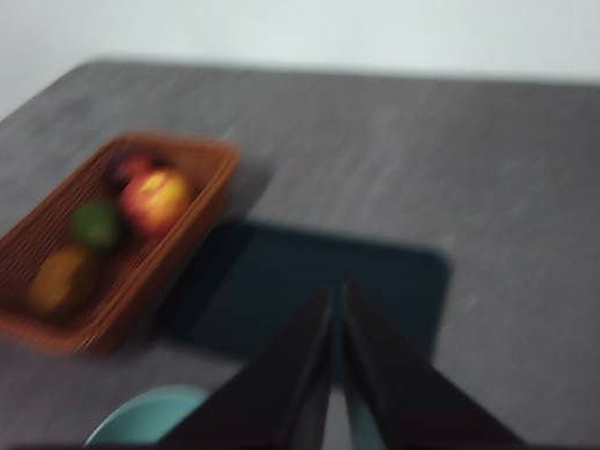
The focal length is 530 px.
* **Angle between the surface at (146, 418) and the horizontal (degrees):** 82
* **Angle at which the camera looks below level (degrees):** 45
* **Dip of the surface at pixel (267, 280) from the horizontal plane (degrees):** 1
